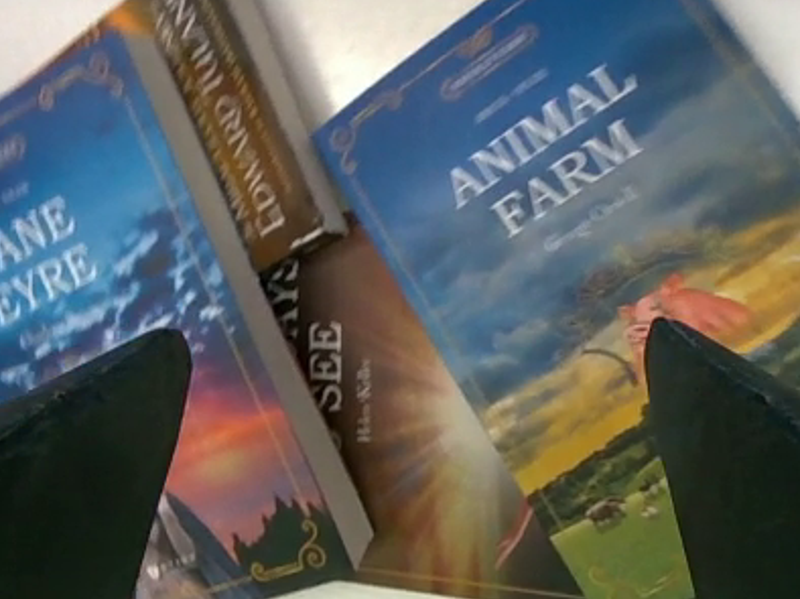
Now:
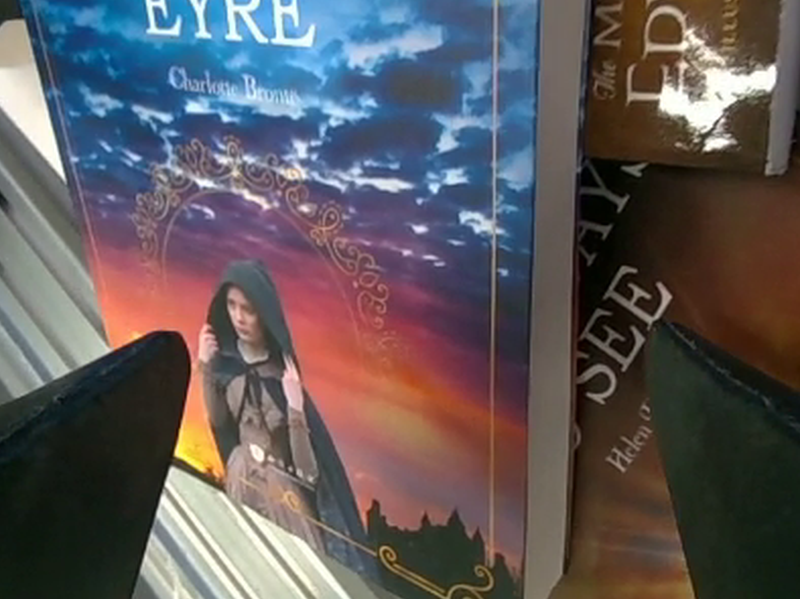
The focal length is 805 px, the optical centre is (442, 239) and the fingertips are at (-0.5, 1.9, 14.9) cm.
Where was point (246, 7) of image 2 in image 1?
[55, 276]
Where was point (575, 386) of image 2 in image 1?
[320, 407]
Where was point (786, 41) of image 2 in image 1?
[312, 177]
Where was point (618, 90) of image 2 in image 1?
[256, 233]
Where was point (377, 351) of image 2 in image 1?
[193, 426]
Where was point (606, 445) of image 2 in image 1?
[353, 431]
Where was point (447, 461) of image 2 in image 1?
[255, 465]
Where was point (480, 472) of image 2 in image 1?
[273, 455]
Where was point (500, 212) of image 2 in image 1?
[216, 300]
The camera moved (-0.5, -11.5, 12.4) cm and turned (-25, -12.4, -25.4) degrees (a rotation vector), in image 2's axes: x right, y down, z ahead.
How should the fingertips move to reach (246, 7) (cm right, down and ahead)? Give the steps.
In image 1: (55, 276)
Lens distortion: small
With the camera's turn undone = (55, 276) rotated by (25, 12.4, 25.4) degrees = (319, -216)
Parallax in y = -216 − 7 = -223 px
Pixels from centre = -216 − 239 = -455 px
Depth = (focal length × move down − pixels from centre × move ahead) / parallax = (805 × (-11.5) − (-455) × 12.4) / (-223) = (-9257.5 − (-5642)) / (-223) = -3615.5 / (-223) = 16.2 cm
Right of the camera = (x − centre x) × depth / focal length = (246 − 442) × 16.2 / 805 = -3.9 cm
Down from the camera = (y − centre y) × depth / focal length = (7 − 239) × 16.2 / 805 = -4.7 cm
Offset = (right, down, depth) − fingertips = (-3.9, -4.7, 16.2) − (-0.5, 1.9, 14.9) = (-3.4, -6.6, 1.3) cm
Between the fingers? no
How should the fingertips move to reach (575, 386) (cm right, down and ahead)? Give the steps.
In image 1: (320, 407)
Lens distortion: small
With the camera's turn undone = (320, 407) rotated by (25, 12.4, 25.4) degrees = (510, 30)
Parallax in y = 30 − 386 = -356 px
Pixels from centre = 30 − 239 = -209 px
Depth = (focal length × move down − pixels from centre × move ahead) / parallax = (805 × (-11.5) − (-209) × 12.4) / (-356) = (-9257.5 − (-2591.6)) / (-356) = -6665.9 / (-356) = 18.7 cm
Right of the camera = (x − centre x) × depth / focal length = (575 − 442) × 18.7 / 805 = 3.1 cm
Down from the camera = (y − centre y) × depth / focal length = (386 − 239) × 18.7 / 805 = 3.4 cm
Offset = (right, down, depth) − fingertips = (3.1, 3.4, 18.7) − (-0.5, 1.9, 14.9) = (3.6, 1.5, 3.8) cm
Between the fingers? no
